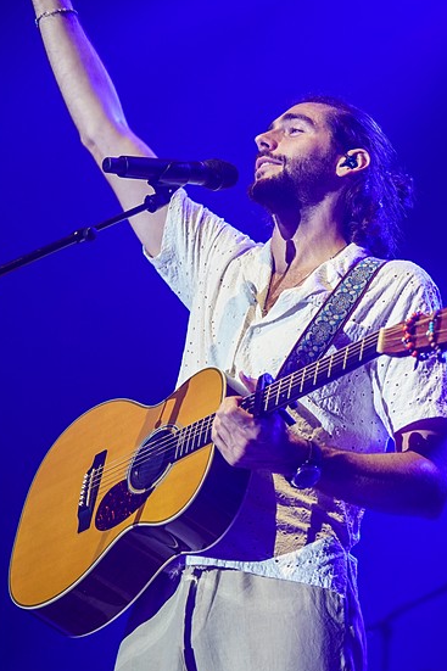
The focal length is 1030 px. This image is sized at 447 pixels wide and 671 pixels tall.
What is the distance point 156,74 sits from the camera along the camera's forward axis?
538cm

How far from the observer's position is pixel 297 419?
8.83 feet

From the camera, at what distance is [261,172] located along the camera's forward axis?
333 cm

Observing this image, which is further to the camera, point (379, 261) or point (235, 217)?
point (235, 217)

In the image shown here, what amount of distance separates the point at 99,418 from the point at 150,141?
2401 mm

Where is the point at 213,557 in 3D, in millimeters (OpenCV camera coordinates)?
(-24, 546, 2544)

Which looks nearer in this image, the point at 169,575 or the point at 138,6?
the point at 169,575

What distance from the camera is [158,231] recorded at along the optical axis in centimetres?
350

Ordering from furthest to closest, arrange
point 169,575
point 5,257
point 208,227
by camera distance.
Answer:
1. point 5,257
2. point 208,227
3. point 169,575

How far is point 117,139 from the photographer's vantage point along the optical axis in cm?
351

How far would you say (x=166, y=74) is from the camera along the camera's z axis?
5378mm

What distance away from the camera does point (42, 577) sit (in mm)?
2869

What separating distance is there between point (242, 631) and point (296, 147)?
1.61m

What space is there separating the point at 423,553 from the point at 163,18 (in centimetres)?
311

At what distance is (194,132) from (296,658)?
11.1ft

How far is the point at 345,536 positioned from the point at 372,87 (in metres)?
3.32

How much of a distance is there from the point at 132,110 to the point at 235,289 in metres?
2.42

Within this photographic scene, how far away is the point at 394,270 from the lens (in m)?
2.89

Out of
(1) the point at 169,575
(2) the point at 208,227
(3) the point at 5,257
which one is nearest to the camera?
(1) the point at 169,575

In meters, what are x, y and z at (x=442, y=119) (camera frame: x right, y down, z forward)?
(1.14, -1.13, 5.41)

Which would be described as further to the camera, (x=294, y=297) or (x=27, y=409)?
(x=27, y=409)

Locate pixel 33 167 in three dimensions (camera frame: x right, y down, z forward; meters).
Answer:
(-0.96, -0.85, 5.21)

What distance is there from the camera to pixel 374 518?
5.29 meters
